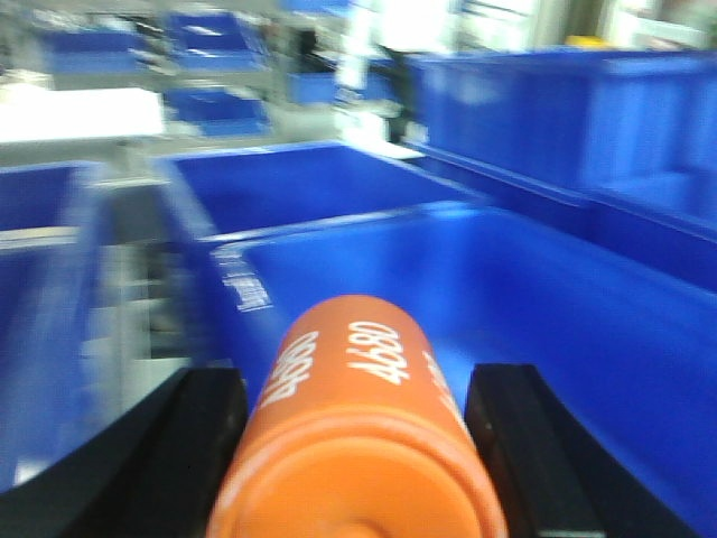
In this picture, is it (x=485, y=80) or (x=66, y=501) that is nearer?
(x=66, y=501)

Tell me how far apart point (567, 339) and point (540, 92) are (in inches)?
13.42

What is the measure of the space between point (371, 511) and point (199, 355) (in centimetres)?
61.0

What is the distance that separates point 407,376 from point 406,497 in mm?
24

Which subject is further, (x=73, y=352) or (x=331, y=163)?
(x=331, y=163)

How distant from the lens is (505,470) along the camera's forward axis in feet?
0.282

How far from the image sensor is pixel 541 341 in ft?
1.909

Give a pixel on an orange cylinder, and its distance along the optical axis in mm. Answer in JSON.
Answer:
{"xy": [352, 447], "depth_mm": 90}

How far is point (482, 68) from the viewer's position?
0.830 m

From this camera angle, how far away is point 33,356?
1.132 feet

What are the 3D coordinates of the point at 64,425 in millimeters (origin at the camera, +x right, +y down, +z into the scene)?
(-185, 118, 360)

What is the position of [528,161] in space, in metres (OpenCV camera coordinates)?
(0.246, -0.113, 0.772)

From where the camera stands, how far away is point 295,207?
3.326 feet

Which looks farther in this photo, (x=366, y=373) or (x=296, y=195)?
(x=296, y=195)

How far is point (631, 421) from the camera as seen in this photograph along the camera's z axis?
0.491 m

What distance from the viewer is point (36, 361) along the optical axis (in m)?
0.335

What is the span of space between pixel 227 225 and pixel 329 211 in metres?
0.190

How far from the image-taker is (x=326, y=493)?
0.089 metres
